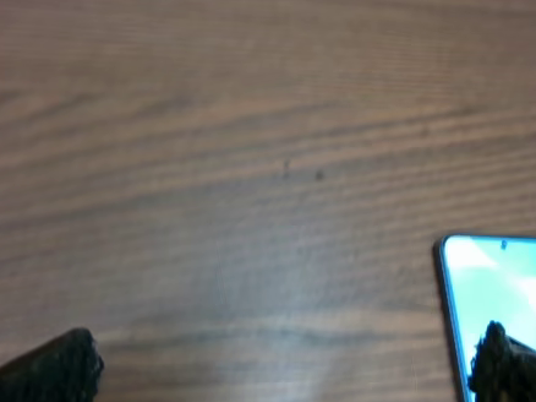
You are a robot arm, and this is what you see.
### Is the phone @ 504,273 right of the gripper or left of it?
Right

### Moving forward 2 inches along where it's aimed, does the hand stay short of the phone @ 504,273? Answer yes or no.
Yes

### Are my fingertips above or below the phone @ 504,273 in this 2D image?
Below

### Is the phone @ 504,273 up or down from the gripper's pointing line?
Down

